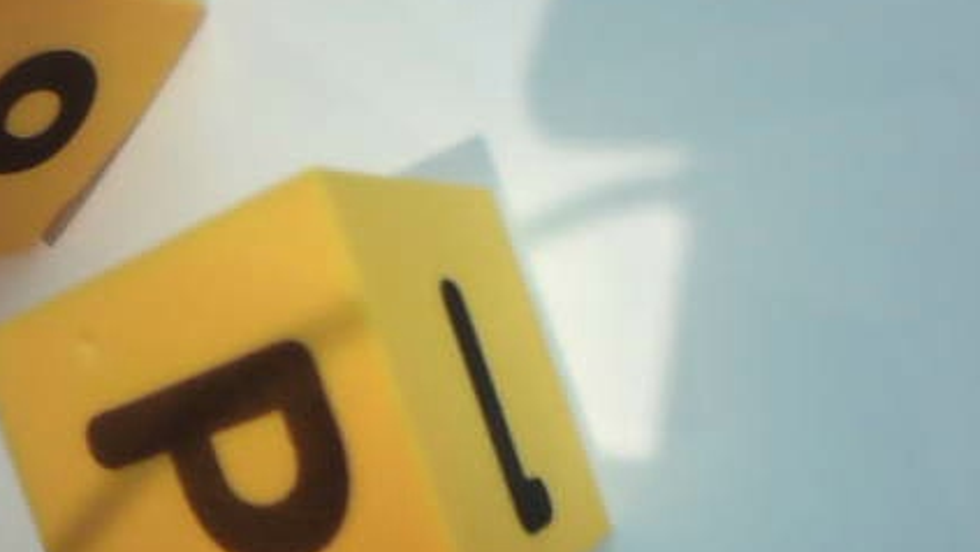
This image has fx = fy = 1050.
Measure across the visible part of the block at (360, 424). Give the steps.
Physical size ~ 6.7 cm
Edge pixels: (44, 540), (547, 357)
Size in the image = sqrt((547 - 44)**2 + (540 - 357)**2) = 535 px
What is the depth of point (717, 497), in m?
0.14
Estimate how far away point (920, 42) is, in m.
0.12
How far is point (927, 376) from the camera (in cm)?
12.7
